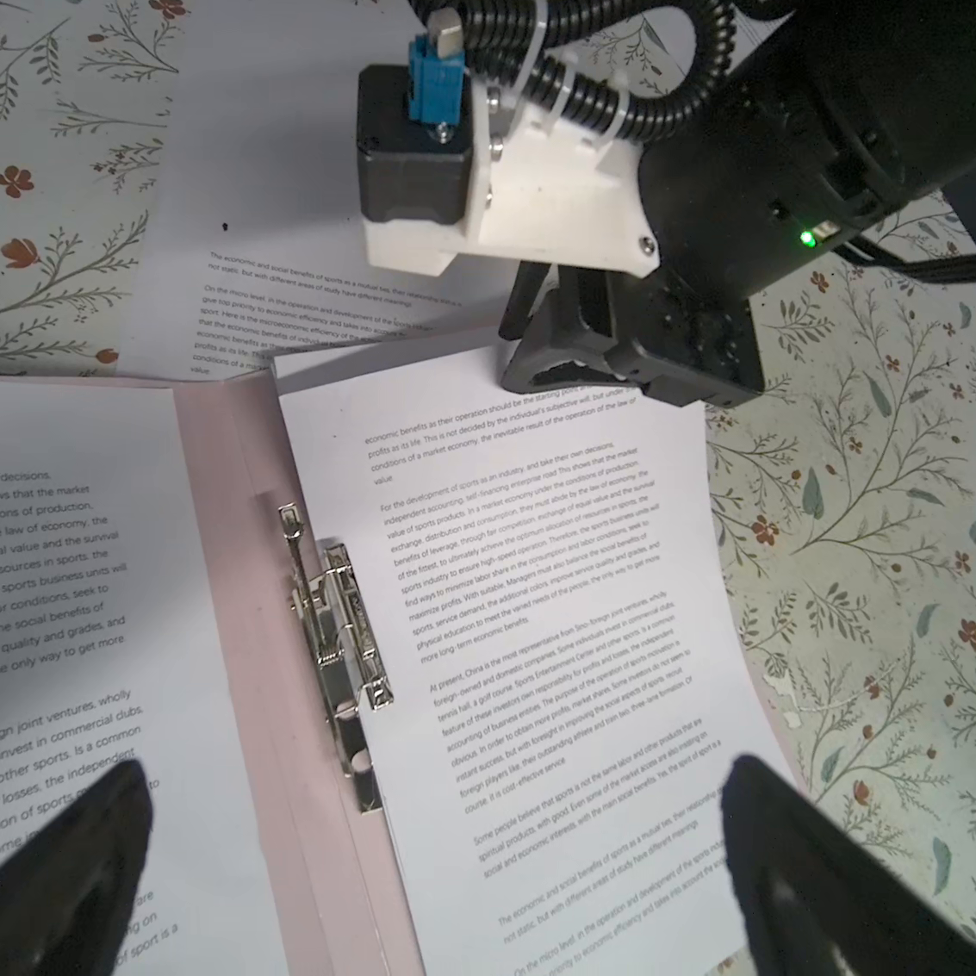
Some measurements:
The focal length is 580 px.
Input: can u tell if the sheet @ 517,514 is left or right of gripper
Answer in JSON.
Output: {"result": "right"}
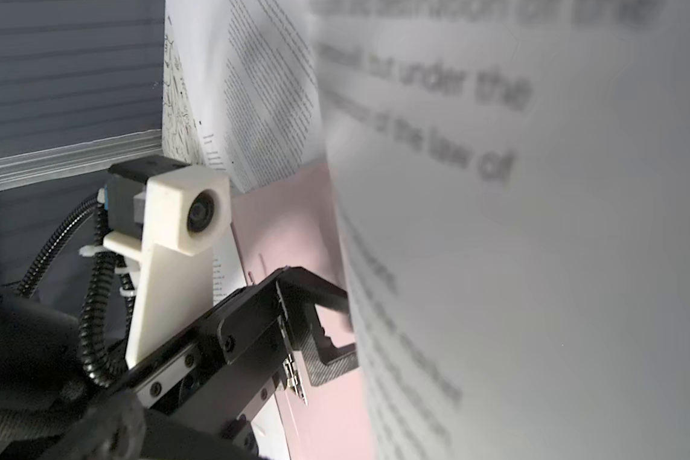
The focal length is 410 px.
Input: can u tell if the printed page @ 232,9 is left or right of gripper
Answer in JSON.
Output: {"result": "left"}
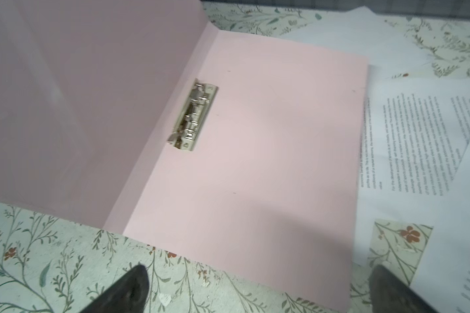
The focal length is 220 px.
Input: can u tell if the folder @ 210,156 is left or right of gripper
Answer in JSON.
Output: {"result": "left"}
